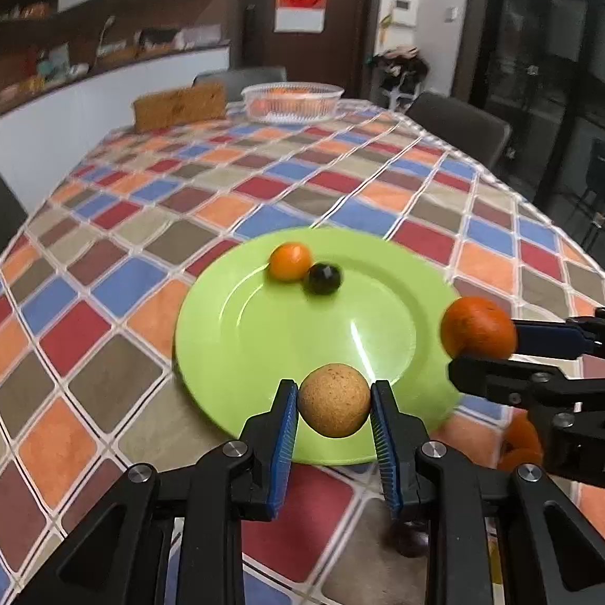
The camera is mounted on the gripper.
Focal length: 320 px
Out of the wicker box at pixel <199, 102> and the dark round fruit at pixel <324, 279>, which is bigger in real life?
the wicker box
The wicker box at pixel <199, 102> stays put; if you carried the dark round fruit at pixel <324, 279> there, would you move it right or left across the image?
left
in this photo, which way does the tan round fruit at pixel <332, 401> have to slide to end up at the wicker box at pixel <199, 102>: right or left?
left
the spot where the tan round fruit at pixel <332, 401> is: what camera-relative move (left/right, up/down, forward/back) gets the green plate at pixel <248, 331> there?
right by 0.062 m, down by 0.015 m, back by 0.123 m
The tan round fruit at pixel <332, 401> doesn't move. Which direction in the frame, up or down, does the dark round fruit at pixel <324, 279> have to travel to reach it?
down
